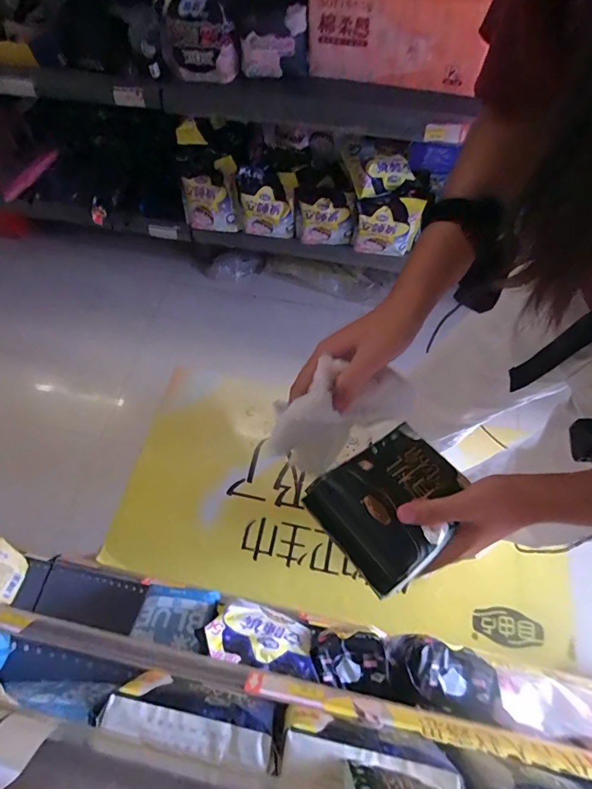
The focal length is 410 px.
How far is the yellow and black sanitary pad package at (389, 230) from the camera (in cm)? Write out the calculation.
Edge pixels: (354, 250), (427, 198)
True size ≈ 24.8 cm
Apparent size = sqrt((427 - 354)^2 + (250 - 198)^2) = 90 px
Depth = focal length * true size / apparent size = 410 * 24.8 / 90 = 113.0 cm
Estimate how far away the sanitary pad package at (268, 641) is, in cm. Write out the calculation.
Edge pixels: (205, 627), (310, 652)
True size ≈ 19.2 cm
Apparent size = sqrt((310 - 205)^2 + (652 - 627)^2) = 108 px
Depth = focal length * true size / apparent size = 410 * 19.2 / 108 = 72.9 cm
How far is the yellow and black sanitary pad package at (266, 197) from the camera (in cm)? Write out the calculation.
Edge pixels: (267, 165), (267, 237)
True size ≈ 20.9 cm
Apparent size = 237 - 165 = 72 px
Depth = focal length * true size / apparent size = 410 * 20.9 / 72 = 119.0 cm
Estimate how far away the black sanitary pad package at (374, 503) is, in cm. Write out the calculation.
Edge pixels: (343, 554), (452, 465)
True size ≈ 10.8 cm
Apparent size = sqrt((452 - 343)^2 + (554 - 465)^2) = 141 px
Depth = focal length * true size / apparent size = 410 * 10.8 / 141 = 31.4 cm
